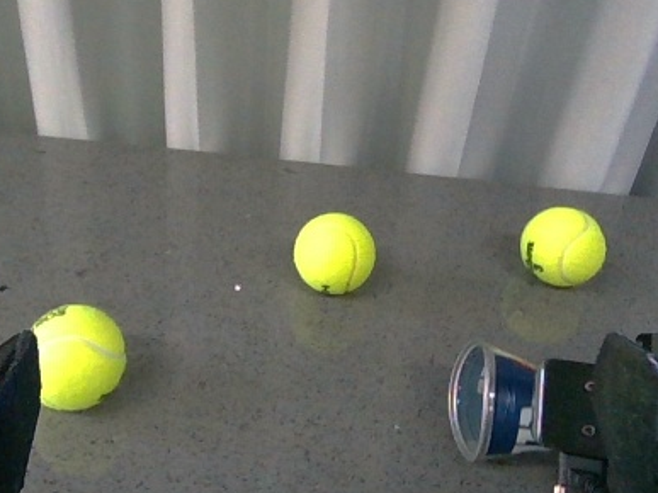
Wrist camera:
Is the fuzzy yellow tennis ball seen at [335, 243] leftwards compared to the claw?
No.
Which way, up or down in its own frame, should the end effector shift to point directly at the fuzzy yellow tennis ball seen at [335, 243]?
Down.
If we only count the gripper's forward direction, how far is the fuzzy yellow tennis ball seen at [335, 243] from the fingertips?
About 38cm.
